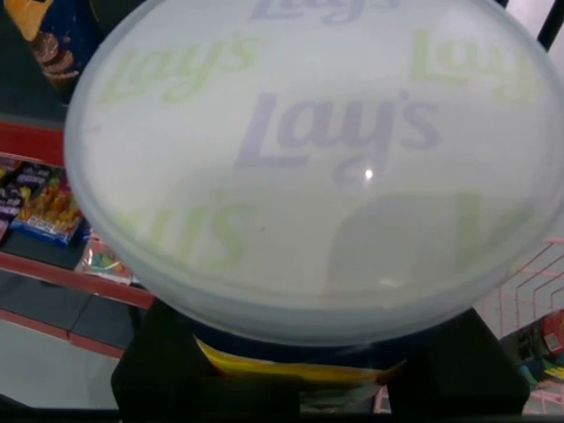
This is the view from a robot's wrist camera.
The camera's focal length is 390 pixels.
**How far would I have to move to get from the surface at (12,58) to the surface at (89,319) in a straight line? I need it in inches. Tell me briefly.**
The straight-line distance between the surface at (12,58) and the surface at (89,319) is 33.6 inches.

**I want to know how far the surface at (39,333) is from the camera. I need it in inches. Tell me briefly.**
Relative to the camera, the surface at (39,333) sits at a depth of 45.7 inches.

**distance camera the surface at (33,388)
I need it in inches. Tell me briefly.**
Looking through the camera, the surface at (33,388) is about 42.7 inches away.

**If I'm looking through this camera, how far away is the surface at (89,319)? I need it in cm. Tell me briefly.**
From the lens, the surface at (89,319) is about 111.5 centimeters away.

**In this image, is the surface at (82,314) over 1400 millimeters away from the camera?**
no

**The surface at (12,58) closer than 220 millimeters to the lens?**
no

